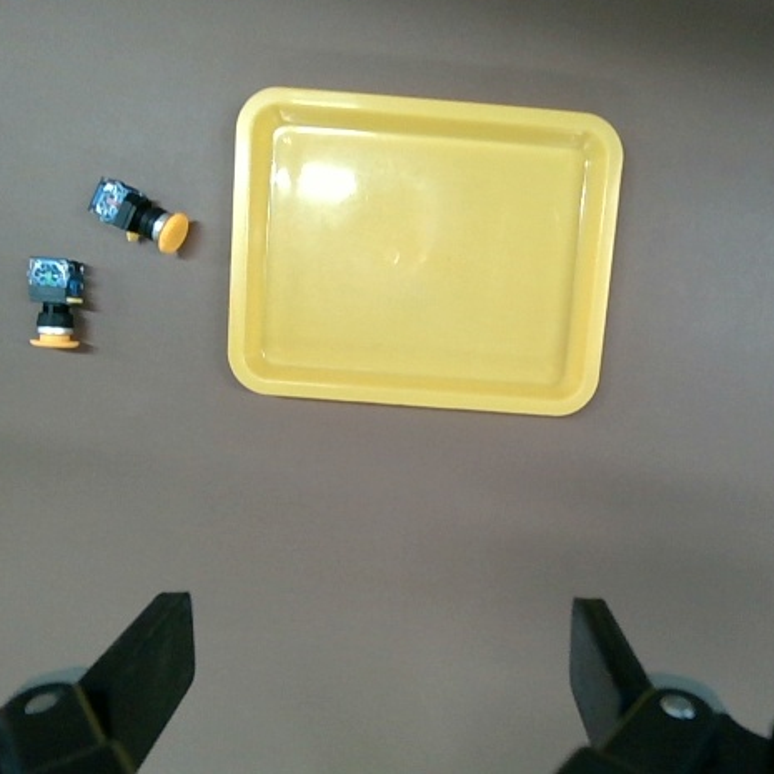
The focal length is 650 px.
need width of the yellow tray
33.9 centimetres
What depth would a depth sensor at the camera report for the yellow tray?
59.0 centimetres
